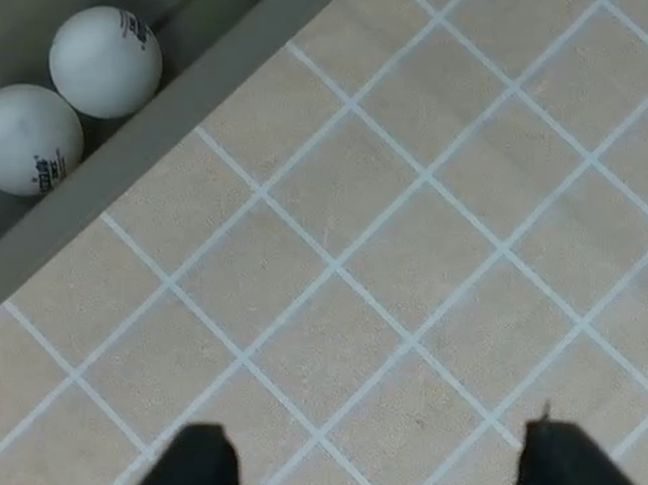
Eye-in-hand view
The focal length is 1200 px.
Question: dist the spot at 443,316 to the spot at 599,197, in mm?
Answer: 73mm.

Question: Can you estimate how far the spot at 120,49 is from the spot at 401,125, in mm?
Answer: 107mm.

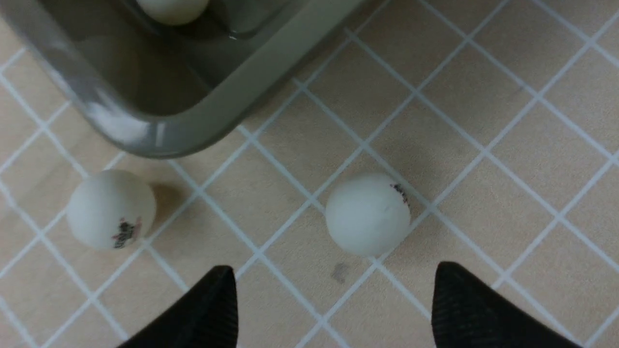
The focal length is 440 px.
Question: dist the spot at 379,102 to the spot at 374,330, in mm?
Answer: 115mm.

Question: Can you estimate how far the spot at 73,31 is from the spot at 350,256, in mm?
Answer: 153mm.

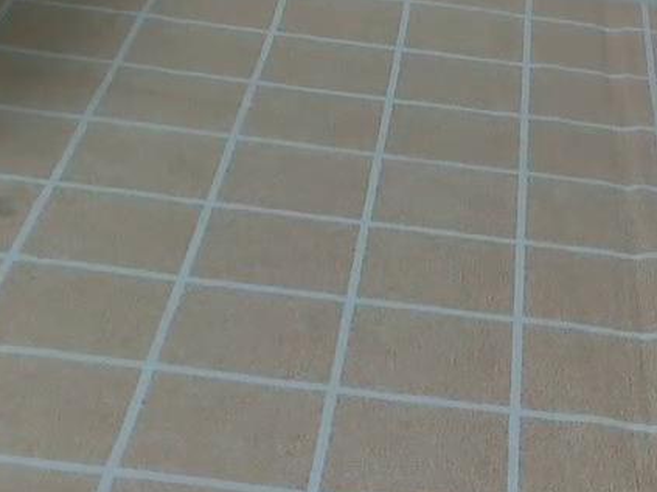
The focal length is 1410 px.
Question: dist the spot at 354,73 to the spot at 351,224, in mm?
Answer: 95mm.

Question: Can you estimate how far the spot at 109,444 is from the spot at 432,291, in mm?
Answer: 107mm.

